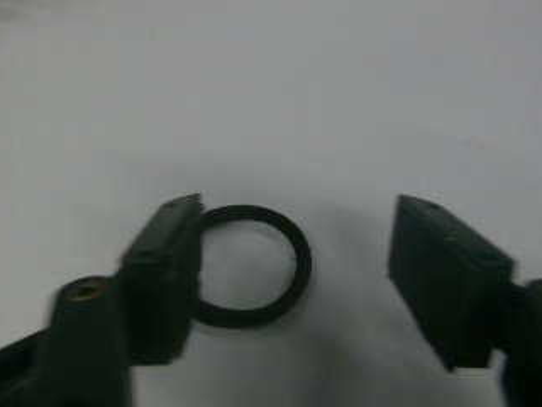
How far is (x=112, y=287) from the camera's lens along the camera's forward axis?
65 millimetres

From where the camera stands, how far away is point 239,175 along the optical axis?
15.4 cm

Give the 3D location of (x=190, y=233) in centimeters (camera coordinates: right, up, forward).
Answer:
(-1.9, -0.7, 8.5)

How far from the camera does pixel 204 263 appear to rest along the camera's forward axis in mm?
135

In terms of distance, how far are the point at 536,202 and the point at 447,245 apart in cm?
10.6

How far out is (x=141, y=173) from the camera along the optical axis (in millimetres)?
153

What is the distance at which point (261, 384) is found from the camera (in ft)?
0.381

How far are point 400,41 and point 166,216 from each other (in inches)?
6.81

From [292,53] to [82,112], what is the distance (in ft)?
0.355

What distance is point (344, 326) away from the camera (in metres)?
0.126

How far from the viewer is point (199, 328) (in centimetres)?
12.4

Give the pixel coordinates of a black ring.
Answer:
(254, 265)

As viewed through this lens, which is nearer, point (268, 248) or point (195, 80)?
point (268, 248)

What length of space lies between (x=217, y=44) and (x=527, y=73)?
6.31 inches

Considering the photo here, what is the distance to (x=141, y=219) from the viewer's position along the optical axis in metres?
0.143

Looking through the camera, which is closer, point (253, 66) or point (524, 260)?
point (524, 260)

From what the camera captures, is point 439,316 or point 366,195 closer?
point 439,316

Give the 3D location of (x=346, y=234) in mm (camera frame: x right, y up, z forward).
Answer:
(29, -12, 143)
